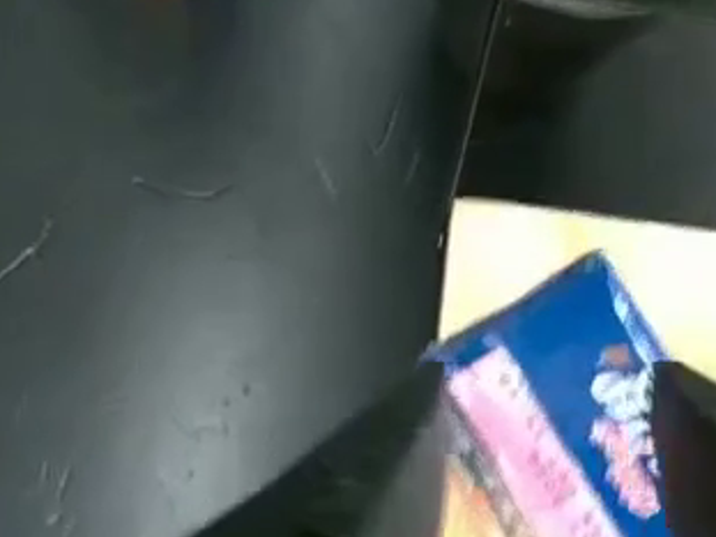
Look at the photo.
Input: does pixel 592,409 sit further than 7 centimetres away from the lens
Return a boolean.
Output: true
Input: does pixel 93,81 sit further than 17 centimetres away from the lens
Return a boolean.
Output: true
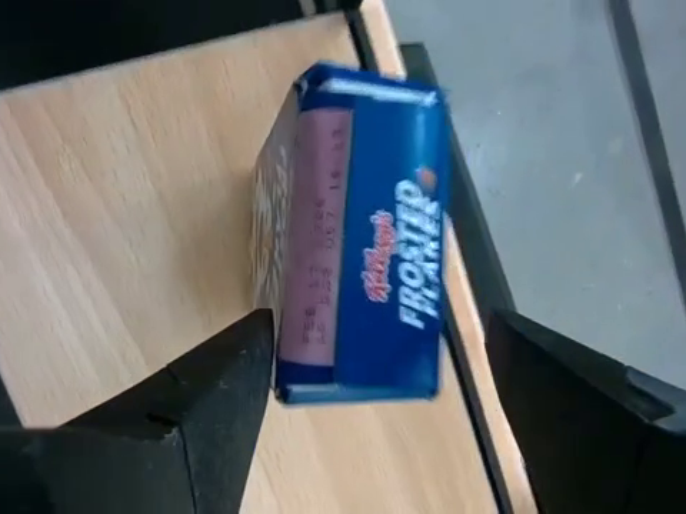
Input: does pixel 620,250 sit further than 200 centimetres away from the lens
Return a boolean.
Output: false
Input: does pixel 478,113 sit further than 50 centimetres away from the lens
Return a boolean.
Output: true
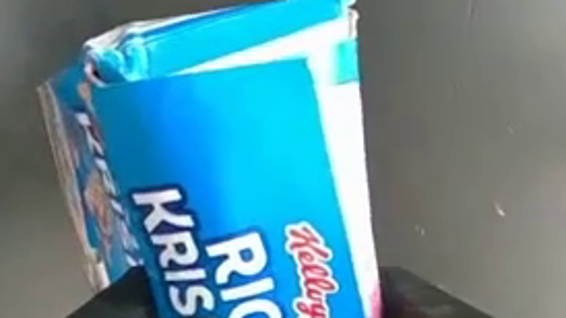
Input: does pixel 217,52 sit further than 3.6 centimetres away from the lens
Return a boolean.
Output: true
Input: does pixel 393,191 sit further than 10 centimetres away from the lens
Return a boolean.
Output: true
